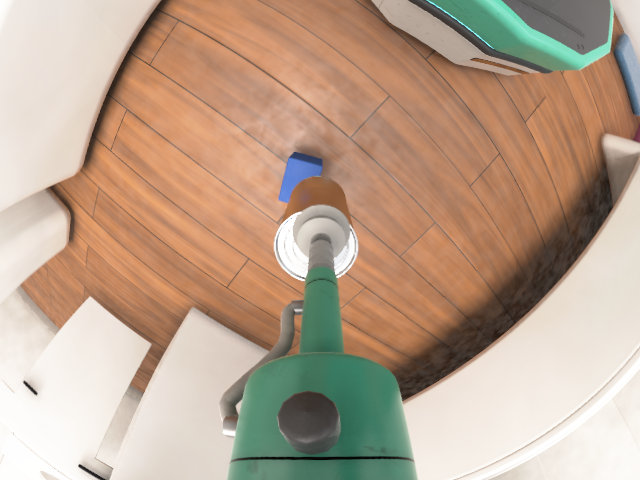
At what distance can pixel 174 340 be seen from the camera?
539 millimetres

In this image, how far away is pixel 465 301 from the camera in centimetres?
65.9

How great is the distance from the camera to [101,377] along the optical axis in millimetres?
459

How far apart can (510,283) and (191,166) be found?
0.957 metres

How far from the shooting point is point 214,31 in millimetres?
353

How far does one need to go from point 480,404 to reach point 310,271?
1.913 ft

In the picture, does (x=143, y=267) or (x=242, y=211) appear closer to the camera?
(x=242, y=211)

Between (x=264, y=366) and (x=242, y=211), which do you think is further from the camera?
(x=242, y=211)

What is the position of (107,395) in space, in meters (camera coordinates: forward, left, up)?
(0.436, 0.616, -0.451)

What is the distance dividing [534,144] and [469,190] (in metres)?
0.246

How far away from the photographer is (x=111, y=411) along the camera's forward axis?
41.1 centimetres

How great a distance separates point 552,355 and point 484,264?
1.072ft

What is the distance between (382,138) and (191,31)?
474mm

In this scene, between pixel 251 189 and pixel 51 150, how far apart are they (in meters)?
0.492

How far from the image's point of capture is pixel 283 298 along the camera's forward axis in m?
0.644

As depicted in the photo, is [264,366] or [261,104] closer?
[264,366]

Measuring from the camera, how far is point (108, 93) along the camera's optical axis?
0.385m

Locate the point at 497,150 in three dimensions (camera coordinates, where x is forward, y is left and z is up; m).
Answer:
(0.459, -0.417, 0.210)

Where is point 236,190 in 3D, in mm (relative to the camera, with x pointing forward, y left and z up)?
(513, 180, 107)

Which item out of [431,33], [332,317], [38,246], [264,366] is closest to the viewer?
[264,366]

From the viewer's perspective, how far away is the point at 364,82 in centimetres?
41.3

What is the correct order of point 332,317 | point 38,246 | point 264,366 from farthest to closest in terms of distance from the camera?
1. point 38,246
2. point 332,317
3. point 264,366

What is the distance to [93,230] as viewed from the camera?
55.3 cm
